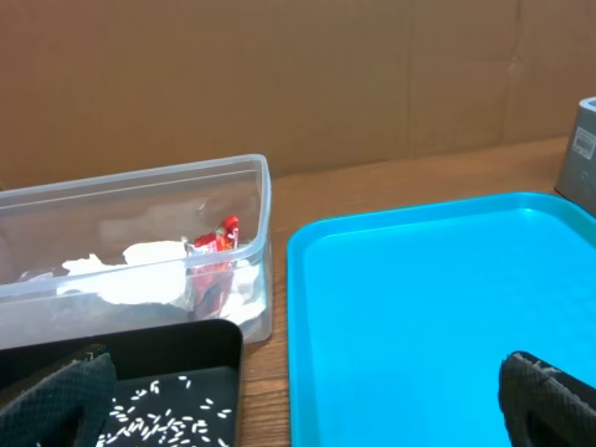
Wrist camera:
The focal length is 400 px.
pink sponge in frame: no
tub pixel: <97, 224>
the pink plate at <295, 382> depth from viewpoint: not in the image
